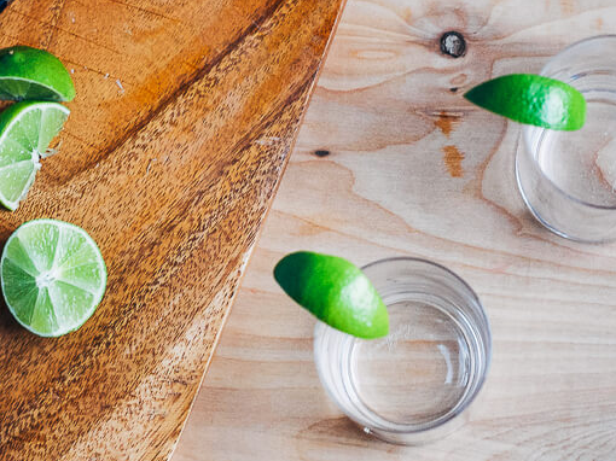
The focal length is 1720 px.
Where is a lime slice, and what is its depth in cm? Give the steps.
Pixel: (532, 101)
Endpoints: (464, 93), (585, 110)
Apparent span = √((585 - 464)² + (110 - 93)²) = 122 px
Physical span ≈ 4.7 cm
Depth = focal length · physical span / apparent span = 1720 · 4.7 / 122 = 66.3 cm
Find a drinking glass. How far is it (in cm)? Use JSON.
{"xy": [610, 139], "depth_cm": 72.7}
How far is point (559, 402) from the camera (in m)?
0.704
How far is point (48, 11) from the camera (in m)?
0.719
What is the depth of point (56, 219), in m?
0.706
